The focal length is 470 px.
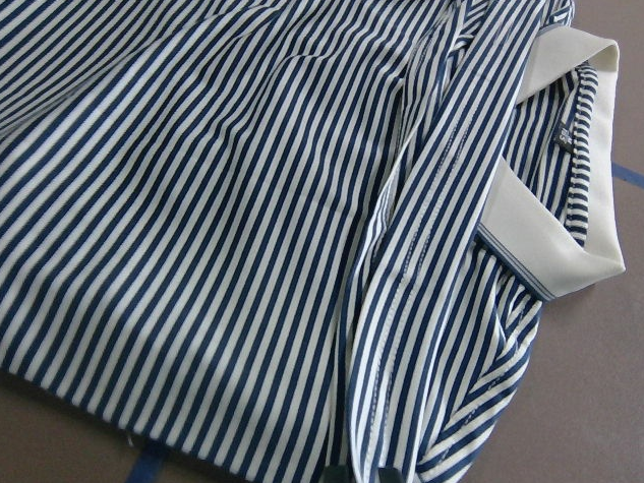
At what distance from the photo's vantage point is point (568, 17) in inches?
12.73

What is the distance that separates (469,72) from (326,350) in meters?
0.18

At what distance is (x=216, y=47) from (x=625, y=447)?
0.930 feet

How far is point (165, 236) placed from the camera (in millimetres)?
201

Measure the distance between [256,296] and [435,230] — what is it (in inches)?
3.47

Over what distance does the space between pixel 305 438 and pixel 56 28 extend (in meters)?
0.24

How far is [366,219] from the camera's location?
22.0cm

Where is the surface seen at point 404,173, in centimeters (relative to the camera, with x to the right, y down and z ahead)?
(4.1, -3.4, 23.3)

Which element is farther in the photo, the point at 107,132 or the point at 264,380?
the point at 107,132

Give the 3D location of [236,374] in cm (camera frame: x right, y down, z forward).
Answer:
(-3.2, 5.1, 17.9)

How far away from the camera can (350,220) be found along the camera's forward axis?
0.22 meters

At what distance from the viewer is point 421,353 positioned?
0.19m

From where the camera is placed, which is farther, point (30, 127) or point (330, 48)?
point (330, 48)

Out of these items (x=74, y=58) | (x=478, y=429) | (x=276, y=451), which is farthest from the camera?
(x=74, y=58)

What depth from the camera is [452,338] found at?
20.9 cm

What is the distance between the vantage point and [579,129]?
26.9 cm

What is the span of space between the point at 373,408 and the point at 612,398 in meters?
0.12

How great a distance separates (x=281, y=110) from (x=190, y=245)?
3.42 inches

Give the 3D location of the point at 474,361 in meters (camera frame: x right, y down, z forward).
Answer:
(0.067, 0.053, 0.207)

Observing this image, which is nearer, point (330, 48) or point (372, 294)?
point (372, 294)

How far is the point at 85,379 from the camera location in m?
0.17

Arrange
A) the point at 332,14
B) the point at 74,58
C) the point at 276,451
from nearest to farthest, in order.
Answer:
1. the point at 276,451
2. the point at 74,58
3. the point at 332,14

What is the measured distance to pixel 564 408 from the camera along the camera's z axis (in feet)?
0.70
